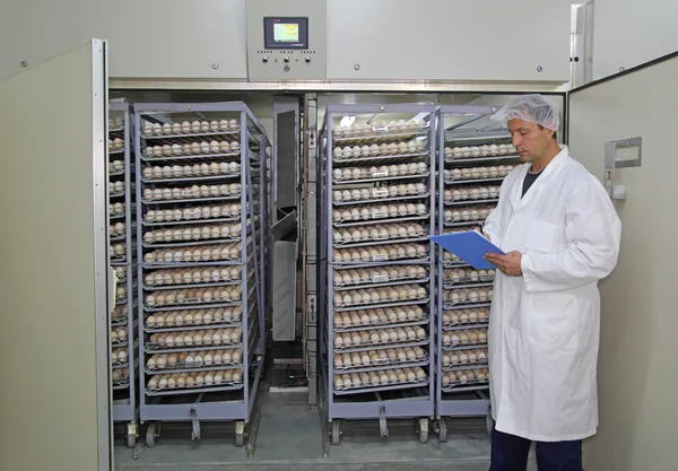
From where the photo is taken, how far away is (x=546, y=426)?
7.32 ft

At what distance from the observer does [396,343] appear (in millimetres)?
3270

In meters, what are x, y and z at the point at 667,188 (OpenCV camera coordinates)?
(1.47, -0.21, 2.18)

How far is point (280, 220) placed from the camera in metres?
3.82

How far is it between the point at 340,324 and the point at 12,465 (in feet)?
6.03

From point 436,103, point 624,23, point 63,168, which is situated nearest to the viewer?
point 63,168

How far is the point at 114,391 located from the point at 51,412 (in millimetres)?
1381

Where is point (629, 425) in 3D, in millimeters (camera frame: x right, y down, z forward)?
(1444, 942, 2426)

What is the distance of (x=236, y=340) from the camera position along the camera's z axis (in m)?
3.22

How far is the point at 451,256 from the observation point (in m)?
3.21

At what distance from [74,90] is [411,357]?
2453 millimetres

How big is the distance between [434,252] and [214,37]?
6.42 ft

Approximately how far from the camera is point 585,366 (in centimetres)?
224

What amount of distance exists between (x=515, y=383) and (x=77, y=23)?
3.25 m

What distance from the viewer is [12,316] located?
6.93 ft

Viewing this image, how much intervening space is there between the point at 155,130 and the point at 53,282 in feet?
4.51

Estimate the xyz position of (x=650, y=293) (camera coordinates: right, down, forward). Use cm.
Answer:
(146, 27, 229)

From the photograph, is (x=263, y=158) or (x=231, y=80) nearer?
(x=231, y=80)

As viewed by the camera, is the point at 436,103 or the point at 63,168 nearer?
the point at 63,168

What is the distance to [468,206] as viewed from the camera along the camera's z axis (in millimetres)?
3436

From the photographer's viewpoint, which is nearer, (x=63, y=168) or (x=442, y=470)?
(x=63, y=168)

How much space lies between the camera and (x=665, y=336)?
7.22ft

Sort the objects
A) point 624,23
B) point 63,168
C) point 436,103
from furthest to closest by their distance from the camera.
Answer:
point 436,103
point 624,23
point 63,168
